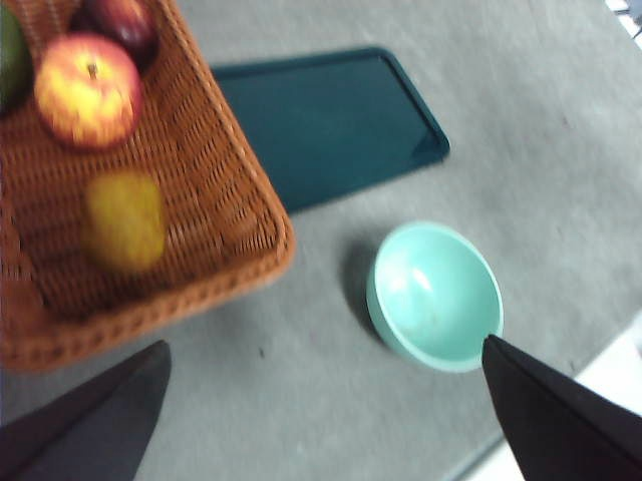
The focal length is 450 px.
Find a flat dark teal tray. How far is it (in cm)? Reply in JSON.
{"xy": [326, 120], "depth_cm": 47.1}
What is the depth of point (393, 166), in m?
0.479
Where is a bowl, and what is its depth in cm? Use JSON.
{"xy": [434, 296], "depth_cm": 43.1}
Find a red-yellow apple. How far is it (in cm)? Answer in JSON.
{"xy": [85, 88], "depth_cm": 29.9}
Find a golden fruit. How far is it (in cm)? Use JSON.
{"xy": [123, 220], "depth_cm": 29.1}
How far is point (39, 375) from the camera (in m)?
0.289
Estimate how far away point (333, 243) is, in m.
0.416
